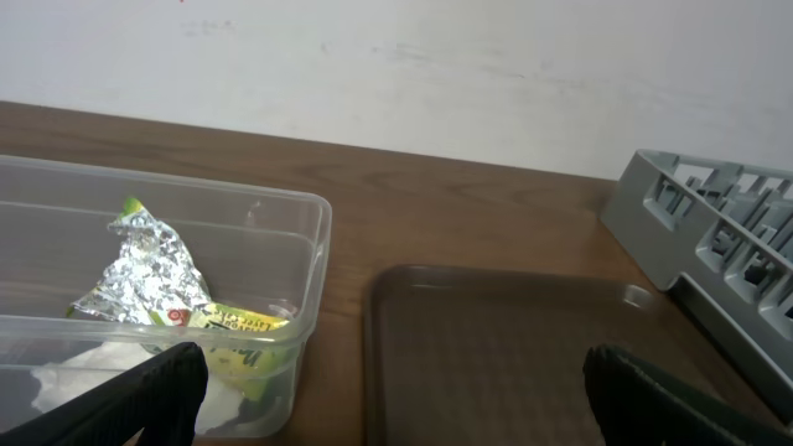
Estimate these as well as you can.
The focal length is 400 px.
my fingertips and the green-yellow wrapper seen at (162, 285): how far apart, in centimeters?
21
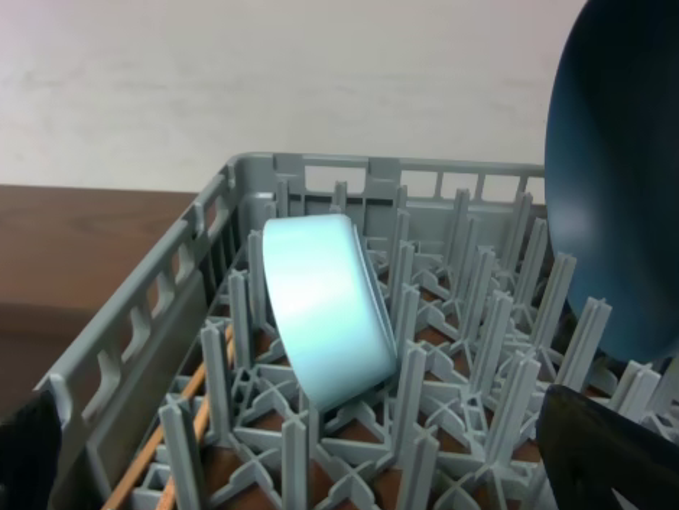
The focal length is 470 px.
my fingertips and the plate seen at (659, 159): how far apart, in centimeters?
30
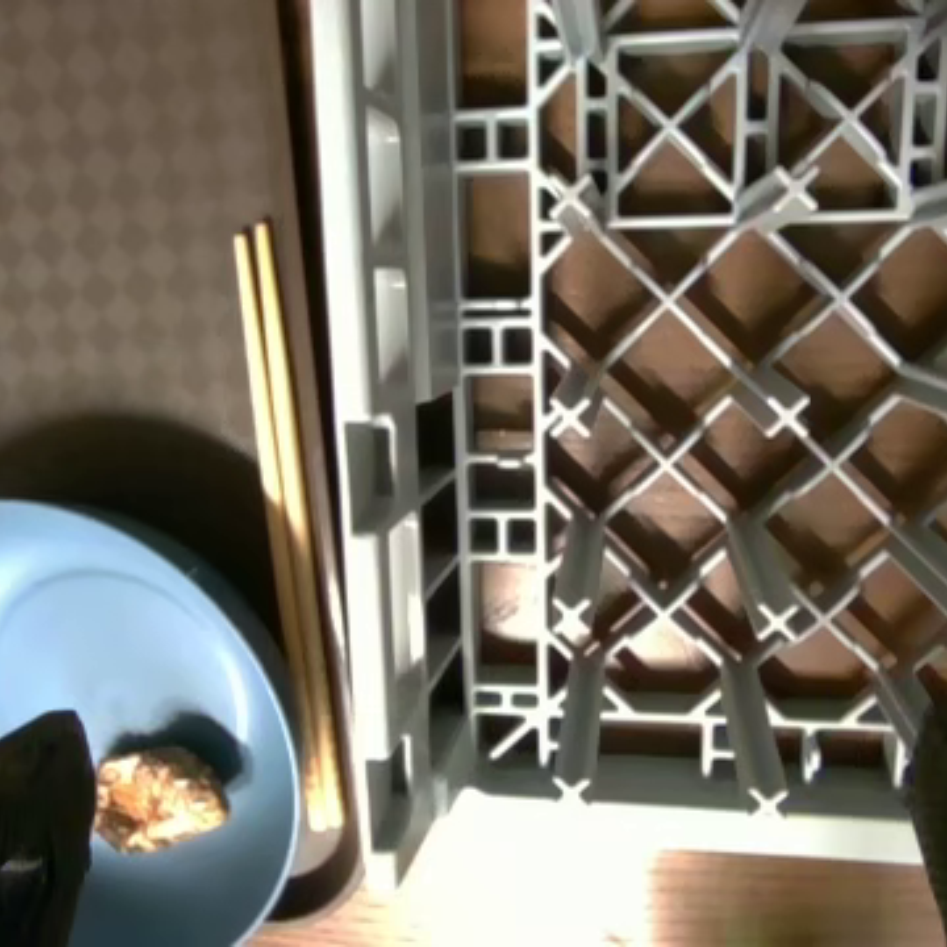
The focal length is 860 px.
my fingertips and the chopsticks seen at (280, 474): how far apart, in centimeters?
24
